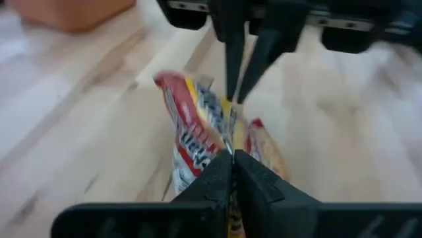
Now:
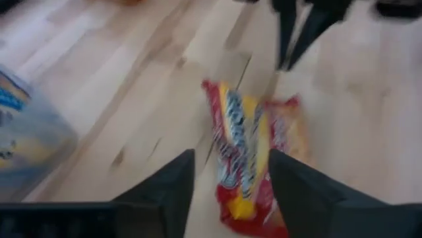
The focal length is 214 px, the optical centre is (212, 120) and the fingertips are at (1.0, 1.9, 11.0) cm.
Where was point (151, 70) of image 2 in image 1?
[93, 95]
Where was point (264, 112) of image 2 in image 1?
[238, 122]
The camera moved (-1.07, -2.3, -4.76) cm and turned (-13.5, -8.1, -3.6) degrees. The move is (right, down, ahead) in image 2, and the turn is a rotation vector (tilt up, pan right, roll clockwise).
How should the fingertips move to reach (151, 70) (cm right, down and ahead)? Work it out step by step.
In image 1: (93, 95)
Lens distortion: small
Corrected for the turn = (93, 95) rotated by (13.5, 8.1, 3.6) degrees = (128, 38)
Disparity in y = 38 − 70 = -32 px
Pixels from centre = 38 − 120 = -82 px
Depth = (focal length × move down − pixels from centre × move ahead) / disparity = (214 × (-2.3) − (-82) × (-4.76)) / (-32) = (-492.2 − 390.32) / (-32) = -882.52 / (-32) = 27.6 cm
Right of the camera = (x − centre x) × depth / focal length = (151 − 212) × 27.6 / 214 = -7.9 cm
Down from the camera = (y − centre y) × depth / focal length = (70 − 120) × 27.6 / 214 = -6.4 cm
Offset = (right, down, depth) − fingertips = (-7.9, -6.4, 27.6) − (1.0, 1.9, 11.0) = (-8.9, -8.3, 16.6) cm
Would closing now pinch that exact spot? no
